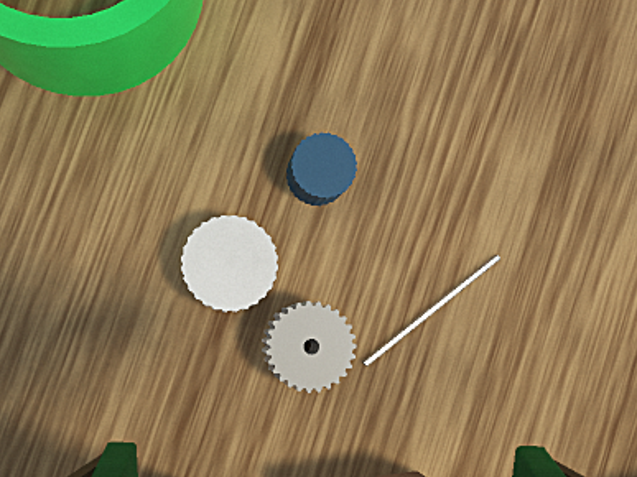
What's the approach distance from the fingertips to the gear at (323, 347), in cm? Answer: 11.8cm
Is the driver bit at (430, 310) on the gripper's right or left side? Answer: right
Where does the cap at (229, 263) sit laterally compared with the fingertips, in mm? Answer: 27mm to the left
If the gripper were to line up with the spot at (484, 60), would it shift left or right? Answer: right
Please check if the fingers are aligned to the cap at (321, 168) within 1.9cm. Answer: no
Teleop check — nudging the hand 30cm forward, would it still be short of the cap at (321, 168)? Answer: no
